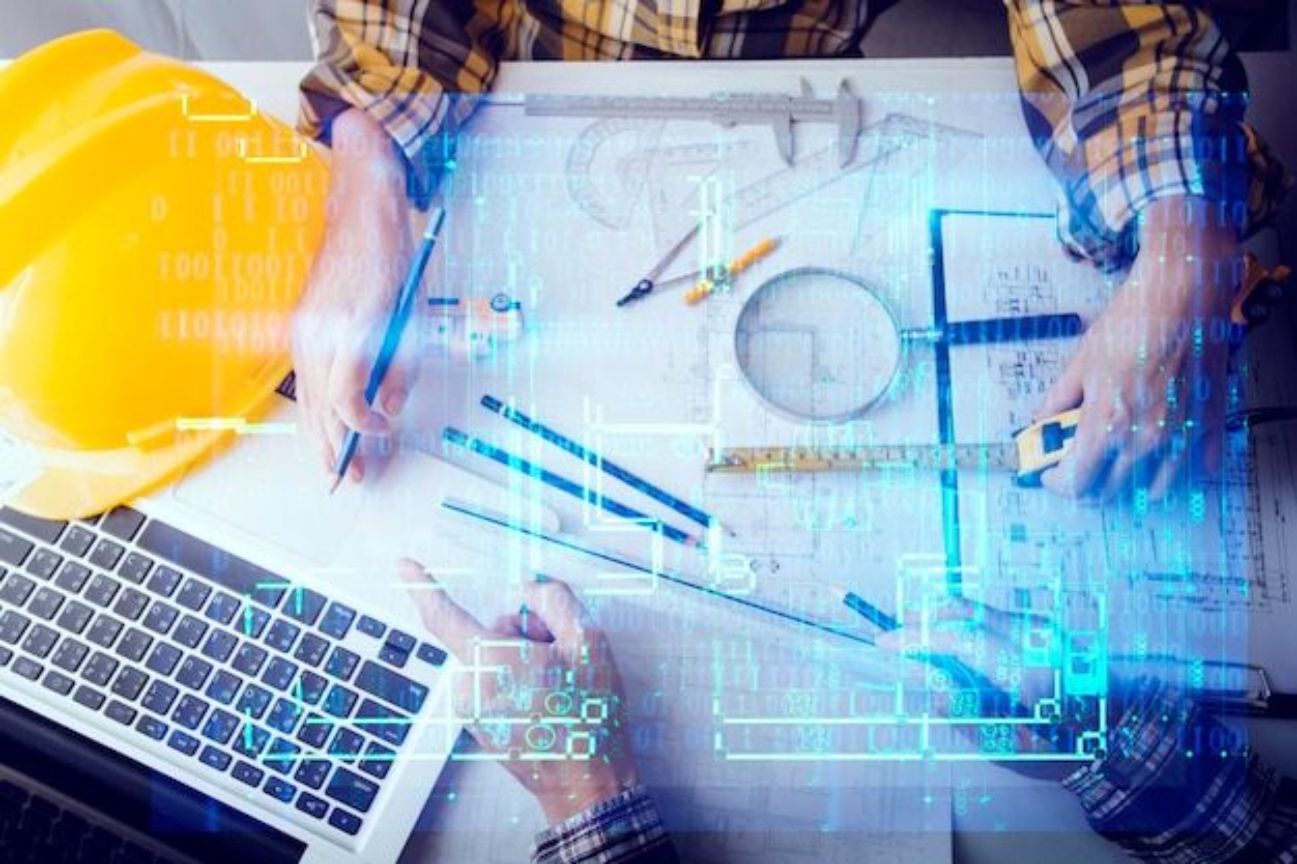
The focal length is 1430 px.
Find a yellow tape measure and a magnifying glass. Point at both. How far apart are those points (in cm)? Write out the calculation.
Yellow tape measure: at (815, 458), depth ≈ 85.9 cm
Magnifying glass: at (846, 342), depth ≈ 87.1 cm
Gap in the image plane ≈ 7.4 cm
Depth gap = 87.1 - 85.9 = 1.2 cm
Distance = sqrt(gap in the image plane^2 + depth gap^2) = sqrt(7.4^2 + 1.2^2) = 7.5 cm
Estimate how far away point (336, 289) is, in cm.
85.9
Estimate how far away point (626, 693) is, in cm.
84.6
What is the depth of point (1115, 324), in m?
0.857
